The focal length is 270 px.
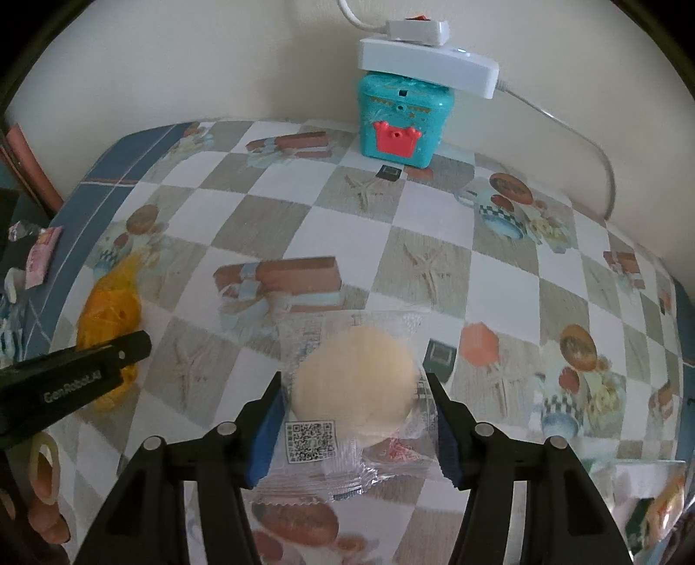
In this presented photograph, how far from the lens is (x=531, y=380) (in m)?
0.15

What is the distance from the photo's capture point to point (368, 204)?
21.1cm

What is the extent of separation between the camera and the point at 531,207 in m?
0.22

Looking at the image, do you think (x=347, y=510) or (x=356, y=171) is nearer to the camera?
(x=347, y=510)

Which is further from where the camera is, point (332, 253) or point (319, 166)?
point (319, 166)

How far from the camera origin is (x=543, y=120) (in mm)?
178

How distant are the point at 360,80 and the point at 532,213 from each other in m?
0.21

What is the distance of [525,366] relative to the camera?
0.519 feet

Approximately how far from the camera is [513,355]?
162 millimetres

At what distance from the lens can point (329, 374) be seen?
9.0 cm

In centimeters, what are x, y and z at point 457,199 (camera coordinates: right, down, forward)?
(9.6, -9.8, 21.8)

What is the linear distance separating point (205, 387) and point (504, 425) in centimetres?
19.8

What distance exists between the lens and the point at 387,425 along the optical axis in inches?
3.32

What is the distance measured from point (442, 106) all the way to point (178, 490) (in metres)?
0.27

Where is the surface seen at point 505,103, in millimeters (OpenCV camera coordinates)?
(160, -212, 184)

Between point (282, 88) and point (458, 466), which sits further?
point (282, 88)

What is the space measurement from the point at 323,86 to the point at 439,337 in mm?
293

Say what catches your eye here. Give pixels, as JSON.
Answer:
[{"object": "orange packet", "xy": [109, 313]}, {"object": "white power strip", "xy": [428, 65]}, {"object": "clear-wrapped pale round bun", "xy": [354, 391]}]
